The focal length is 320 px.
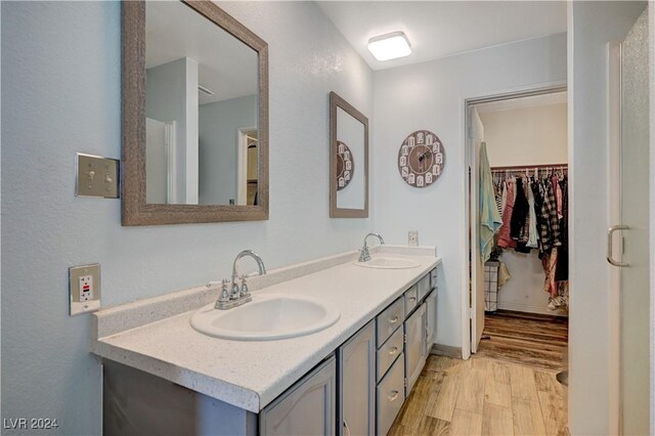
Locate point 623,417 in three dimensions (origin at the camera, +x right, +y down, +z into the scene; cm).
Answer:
(129, 87, 139)

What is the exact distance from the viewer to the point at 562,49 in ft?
7.20

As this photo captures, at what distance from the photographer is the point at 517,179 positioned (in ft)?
11.2

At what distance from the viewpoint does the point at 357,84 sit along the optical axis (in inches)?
97.6

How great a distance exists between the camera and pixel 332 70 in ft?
6.83

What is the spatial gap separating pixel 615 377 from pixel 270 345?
1615 mm

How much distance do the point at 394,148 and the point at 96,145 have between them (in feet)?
7.32

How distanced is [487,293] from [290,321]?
309cm

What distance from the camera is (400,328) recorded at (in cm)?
160

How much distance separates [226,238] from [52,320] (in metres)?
0.60

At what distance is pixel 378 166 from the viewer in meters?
2.77

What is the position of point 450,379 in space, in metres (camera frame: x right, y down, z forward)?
(0.85, 1.11, 2.18)

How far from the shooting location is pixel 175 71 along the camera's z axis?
3.63ft

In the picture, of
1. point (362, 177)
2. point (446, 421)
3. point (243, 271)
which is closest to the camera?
point (243, 271)

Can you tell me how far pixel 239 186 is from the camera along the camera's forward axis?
1351mm

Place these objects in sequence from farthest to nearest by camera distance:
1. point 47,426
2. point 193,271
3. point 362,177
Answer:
point 362,177 > point 193,271 > point 47,426

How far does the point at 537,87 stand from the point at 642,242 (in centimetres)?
150

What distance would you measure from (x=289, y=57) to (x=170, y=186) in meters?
0.99

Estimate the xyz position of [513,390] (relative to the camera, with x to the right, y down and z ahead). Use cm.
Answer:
(119, 110, 203)

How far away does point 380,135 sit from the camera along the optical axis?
2.77m

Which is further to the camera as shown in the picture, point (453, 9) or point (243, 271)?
point (453, 9)

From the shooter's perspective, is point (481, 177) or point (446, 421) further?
point (481, 177)

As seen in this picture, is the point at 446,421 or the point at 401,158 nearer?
the point at 446,421
